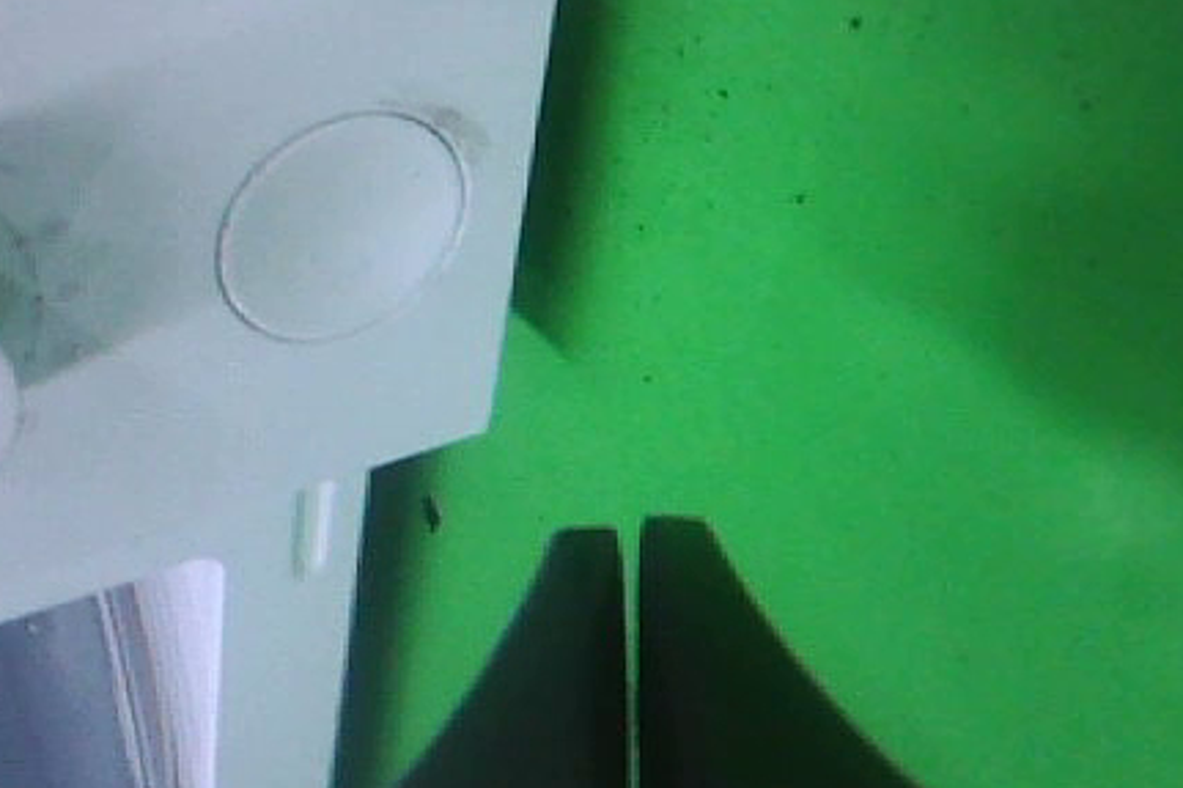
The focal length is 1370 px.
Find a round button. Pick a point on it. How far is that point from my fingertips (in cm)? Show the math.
Where the fingertips would meet: pixel (598, 625), depth ≈ 12.0 cm
Round button: pixel (341, 223), depth ≈ 17.6 cm
Ahead = object depth − fingertip depth = 17.6 − 12.0 = 5.6 cm
Right of the fingertips ≈ -3.3 cm
Down from the fingertips ≈ -3.7 cm
Straight-line distance = √(ahead² + right² + down²) = √(5.6² + (-3.3)² + (-3.7)²) = 7.5 cm
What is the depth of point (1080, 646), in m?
0.144
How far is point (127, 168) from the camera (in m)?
0.155
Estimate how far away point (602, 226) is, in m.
0.204
